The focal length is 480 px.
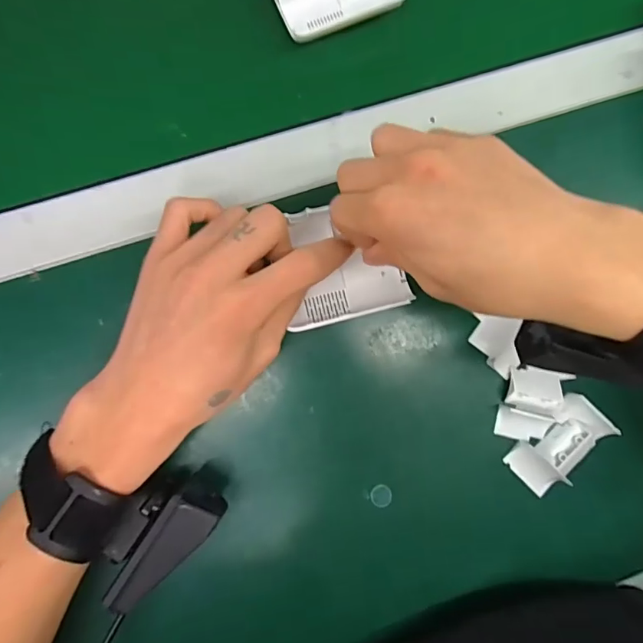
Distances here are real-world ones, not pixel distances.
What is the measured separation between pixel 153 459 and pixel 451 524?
7.18 inches

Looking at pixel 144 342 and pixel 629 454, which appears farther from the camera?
pixel 629 454

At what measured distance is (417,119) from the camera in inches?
12.18

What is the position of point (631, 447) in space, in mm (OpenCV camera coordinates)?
(201, 78, 314)

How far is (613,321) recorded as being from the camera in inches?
7.27

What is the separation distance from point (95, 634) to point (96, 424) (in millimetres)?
117

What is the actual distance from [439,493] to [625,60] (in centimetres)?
32.6

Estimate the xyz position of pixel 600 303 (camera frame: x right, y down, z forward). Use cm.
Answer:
(10.9, -0.9, 18.2)

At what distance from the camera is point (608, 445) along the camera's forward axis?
0.310 m

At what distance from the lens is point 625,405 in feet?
1.024

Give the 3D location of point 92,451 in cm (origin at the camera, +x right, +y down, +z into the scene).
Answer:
(-11.3, 6.1, 25.1)

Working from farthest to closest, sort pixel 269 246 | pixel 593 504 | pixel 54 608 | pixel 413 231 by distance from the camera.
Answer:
pixel 593 504 > pixel 54 608 > pixel 269 246 > pixel 413 231

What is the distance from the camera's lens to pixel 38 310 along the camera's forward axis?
1.293 feet

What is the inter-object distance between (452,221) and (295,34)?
0.196 m

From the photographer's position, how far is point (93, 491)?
24.7 centimetres

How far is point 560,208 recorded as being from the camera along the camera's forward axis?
0.629 feet

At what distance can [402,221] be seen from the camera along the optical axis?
20.8cm

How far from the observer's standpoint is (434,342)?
312 millimetres

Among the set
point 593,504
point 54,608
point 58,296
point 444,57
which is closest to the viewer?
point 54,608

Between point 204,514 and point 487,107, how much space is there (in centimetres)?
30.8

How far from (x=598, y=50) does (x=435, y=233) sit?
9.64 inches

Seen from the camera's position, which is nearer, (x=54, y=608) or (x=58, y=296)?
(x=54, y=608)

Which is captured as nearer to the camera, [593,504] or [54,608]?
[54,608]
